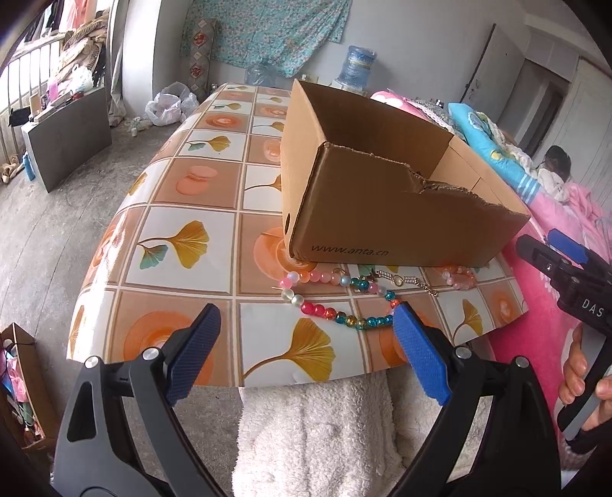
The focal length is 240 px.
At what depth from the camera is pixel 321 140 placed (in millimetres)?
128

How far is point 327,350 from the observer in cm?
16.3

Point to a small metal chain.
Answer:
[417, 283]

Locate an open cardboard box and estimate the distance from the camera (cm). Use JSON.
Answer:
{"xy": [383, 214], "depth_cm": 17.2}

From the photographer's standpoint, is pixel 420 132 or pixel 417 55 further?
pixel 417 55

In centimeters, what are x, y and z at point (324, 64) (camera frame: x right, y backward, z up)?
(15.3, -165.6, 161.3)

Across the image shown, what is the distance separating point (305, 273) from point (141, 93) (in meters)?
1.85

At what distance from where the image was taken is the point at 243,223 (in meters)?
0.22

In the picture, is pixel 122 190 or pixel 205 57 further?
pixel 205 57

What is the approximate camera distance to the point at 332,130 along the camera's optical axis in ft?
1.11

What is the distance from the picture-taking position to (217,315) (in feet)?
0.33

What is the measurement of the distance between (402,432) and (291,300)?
0.726ft

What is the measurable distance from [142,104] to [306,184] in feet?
6.02

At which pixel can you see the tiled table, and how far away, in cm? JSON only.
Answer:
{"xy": [184, 184], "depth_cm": 23.3}

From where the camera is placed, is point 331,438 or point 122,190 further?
point 122,190

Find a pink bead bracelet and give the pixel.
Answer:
(459, 277)

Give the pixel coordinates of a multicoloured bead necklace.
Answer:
(341,318)

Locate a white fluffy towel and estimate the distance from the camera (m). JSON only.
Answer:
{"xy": [314, 432], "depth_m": 0.134}

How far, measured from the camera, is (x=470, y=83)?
1657 mm

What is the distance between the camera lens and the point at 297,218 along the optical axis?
17.1 centimetres

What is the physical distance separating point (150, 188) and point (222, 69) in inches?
80.20

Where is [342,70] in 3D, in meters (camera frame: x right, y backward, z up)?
(0.307, -1.638, 1.519)

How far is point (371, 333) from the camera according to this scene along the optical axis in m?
0.18
